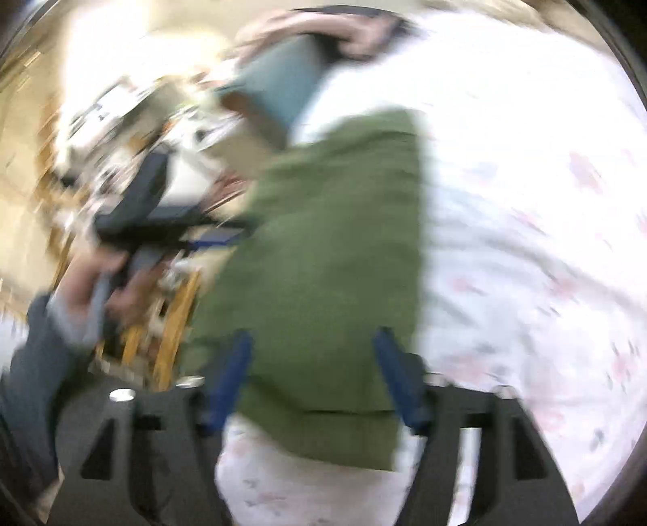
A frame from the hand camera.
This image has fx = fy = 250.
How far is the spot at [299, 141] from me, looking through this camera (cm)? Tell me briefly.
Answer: 39.6 centimeters from the camera.
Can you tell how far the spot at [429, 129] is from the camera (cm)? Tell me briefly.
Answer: About 25.3 centimeters.
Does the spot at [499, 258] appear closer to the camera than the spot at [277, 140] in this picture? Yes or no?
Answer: Yes.
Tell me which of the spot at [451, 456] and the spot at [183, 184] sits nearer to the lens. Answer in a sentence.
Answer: The closer one is the spot at [451, 456].
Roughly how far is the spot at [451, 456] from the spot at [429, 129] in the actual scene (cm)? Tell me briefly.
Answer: Close to 32.7 centimeters.
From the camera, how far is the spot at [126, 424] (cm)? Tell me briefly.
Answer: 4.6 centimeters or so.
